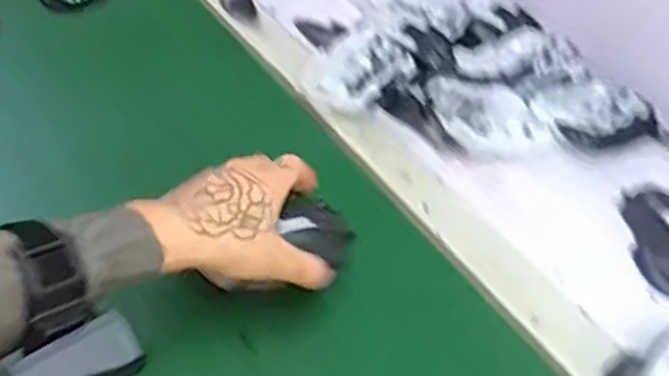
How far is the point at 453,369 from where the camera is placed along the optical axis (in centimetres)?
70.9

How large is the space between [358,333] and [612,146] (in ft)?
0.901

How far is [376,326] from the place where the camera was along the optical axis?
0.710m

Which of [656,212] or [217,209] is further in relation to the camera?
[656,212]

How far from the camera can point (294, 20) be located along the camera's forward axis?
0.787 meters

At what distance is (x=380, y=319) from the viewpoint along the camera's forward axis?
71.0cm

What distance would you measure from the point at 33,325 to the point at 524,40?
1.865 feet

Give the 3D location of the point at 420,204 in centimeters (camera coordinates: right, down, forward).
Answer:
(6.4, 1.2, 64.5)

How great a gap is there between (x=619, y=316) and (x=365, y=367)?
21.1cm

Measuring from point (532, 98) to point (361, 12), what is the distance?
0.195 metres

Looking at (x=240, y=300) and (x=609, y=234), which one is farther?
(x=609, y=234)

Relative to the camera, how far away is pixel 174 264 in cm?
44.5

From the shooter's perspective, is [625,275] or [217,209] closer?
[217,209]

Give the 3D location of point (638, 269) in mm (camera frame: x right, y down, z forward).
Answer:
(221, 59, 647)

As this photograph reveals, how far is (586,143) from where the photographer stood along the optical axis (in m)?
0.721

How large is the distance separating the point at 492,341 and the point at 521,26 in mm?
308

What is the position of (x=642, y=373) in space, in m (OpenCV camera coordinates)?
(0.188, 0.116, 0.549)

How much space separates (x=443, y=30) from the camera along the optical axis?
2.595 ft

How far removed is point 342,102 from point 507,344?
24.8cm

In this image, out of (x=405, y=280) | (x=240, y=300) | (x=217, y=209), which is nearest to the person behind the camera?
(x=217, y=209)

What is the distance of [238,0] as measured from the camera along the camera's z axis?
0.783 m

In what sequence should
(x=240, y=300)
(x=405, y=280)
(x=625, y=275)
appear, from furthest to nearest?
(x=405, y=280)
(x=625, y=275)
(x=240, y=300)

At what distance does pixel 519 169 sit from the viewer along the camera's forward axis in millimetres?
699
